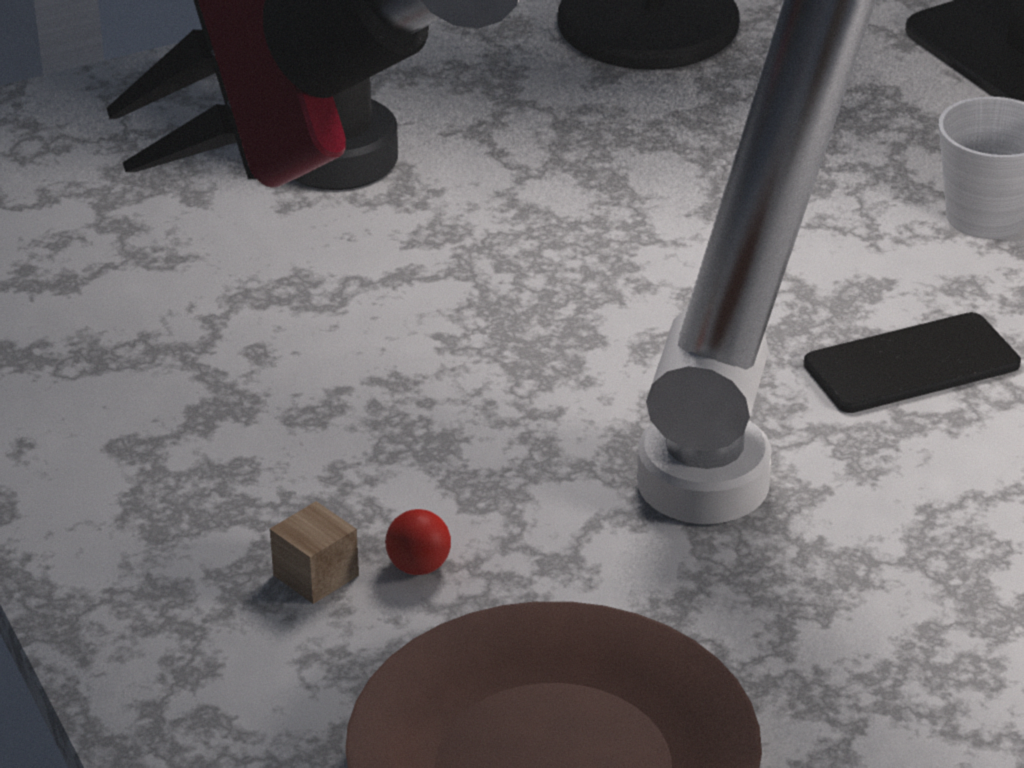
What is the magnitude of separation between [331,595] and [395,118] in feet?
1.728

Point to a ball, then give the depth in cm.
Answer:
[418,542], 170.4 cm

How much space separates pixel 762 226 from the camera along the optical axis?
1638 mm

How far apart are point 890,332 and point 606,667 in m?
0.406

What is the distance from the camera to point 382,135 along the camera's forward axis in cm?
209.0

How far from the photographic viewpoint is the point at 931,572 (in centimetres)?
173.0

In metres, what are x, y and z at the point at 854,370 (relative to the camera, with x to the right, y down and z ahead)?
(0.238, -0.009, 1.889)

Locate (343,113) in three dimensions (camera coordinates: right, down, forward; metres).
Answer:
(-0.129, -0.206, 2.072)

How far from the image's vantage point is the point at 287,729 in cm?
162.0

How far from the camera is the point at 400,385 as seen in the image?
1892 mm

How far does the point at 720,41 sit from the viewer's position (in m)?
2.245

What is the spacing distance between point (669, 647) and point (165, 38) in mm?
2422

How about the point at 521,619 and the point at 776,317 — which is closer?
the point at 521,619

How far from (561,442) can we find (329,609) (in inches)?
8.84

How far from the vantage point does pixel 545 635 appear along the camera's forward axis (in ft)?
5.450

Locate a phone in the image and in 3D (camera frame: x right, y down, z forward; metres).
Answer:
[911,362], at (0.279, -0.015, 1.896)

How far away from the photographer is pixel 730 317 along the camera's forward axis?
1683 mm

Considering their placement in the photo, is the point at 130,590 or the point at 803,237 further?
the point at 803,237

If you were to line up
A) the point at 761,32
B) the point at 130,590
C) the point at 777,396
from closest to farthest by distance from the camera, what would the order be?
1. the point at 130,590
2. the point at 777,396
3. the point at 761,32
